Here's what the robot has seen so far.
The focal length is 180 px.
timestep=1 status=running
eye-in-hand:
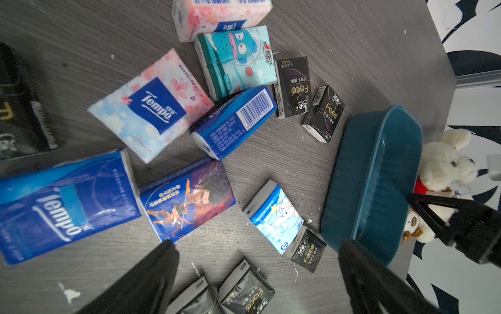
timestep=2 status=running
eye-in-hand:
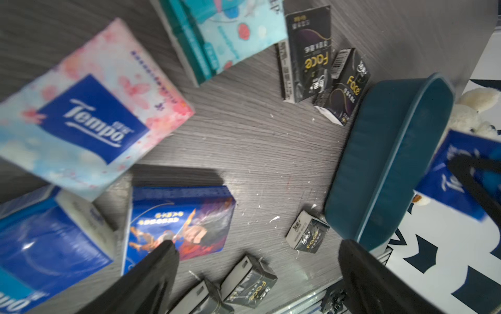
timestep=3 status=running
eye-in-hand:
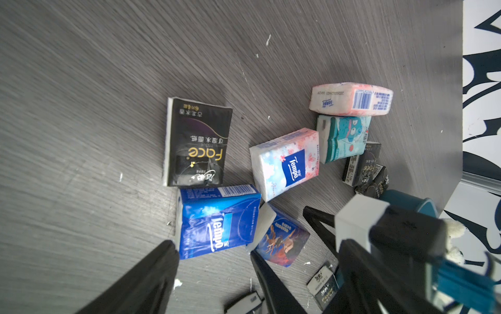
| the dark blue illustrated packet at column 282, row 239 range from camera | 0.195 m |
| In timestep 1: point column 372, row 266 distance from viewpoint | 0.063 m |
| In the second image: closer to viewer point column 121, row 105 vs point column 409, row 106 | point column 121, row 105 |
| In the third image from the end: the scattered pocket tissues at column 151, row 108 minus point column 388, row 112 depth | -0.111 m |
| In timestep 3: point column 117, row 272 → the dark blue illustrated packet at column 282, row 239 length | 0.156 m |
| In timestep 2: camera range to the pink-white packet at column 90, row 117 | 0.081 m |
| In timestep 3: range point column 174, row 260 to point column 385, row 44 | 0.339 m |
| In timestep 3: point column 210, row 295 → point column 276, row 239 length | 0.105 m |
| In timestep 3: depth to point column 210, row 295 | 0.206 m |
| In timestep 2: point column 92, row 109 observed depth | 0.081 m |
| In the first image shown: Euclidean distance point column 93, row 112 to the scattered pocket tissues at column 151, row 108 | 0.036 m |
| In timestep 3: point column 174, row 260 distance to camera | 0.098 m |
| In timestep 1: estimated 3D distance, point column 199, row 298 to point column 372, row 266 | 0.185 m |
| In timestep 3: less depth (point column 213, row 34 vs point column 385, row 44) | point column 213, row 34 |
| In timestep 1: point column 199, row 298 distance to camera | 0.180 m |
